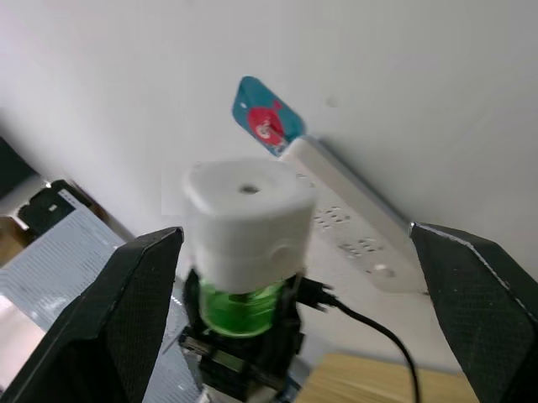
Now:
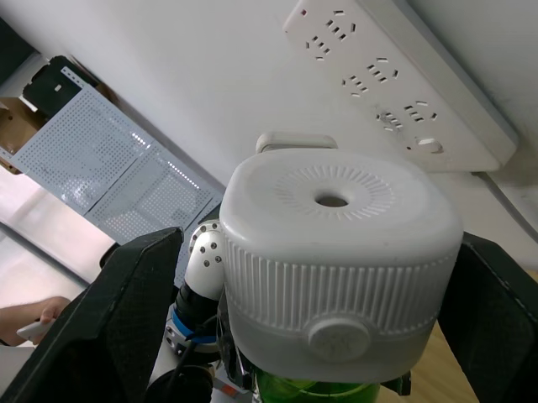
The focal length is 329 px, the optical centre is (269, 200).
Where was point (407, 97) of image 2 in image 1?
[358, 234]
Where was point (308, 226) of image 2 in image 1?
moved
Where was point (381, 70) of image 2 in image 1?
[337, 215]
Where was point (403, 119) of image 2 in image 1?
[360, 250]
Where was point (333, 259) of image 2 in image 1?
moved
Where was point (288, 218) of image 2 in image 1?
moved
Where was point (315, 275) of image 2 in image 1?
moved
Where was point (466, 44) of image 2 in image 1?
[393, 195]
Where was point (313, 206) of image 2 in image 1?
moved
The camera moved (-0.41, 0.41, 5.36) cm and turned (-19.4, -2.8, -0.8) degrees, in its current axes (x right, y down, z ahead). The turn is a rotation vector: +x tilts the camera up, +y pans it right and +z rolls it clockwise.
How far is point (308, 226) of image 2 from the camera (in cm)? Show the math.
In image 1: it moved, so can't triangulate
Depth ≈ 7.1 cm
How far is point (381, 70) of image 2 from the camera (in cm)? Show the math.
In image 1: (337, 215)
Lens distortion: small
Corrected for the turn = (337, 215) rotated by (19.4, 2.8, 0.8) degrees = (358, 101)
Disparity in y = 101 - 70 = 31 px
Pixels from centre = 101 - 200 = -99 px
Depth = (focal length · move down - pixels from centre · move ahead) / disparity = (329 · 0.41 - (-99) · 5.36) / 31 = (134.89 - (-530.64)) / 31 = 665.53 / 31 = 21.5 cm
